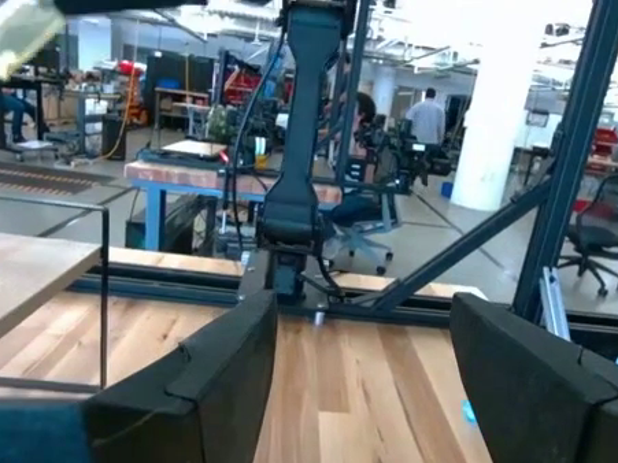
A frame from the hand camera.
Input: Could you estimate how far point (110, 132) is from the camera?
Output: 16.6 feet
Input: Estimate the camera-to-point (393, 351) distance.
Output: 1.8 feet
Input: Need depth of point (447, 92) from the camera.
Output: 14.2 feet
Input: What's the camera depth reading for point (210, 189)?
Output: 5.3 feet
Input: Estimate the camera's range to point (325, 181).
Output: 5.6 feet
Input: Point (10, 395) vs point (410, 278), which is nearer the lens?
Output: point (10, 395)
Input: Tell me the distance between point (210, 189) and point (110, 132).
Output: 13.2 feet
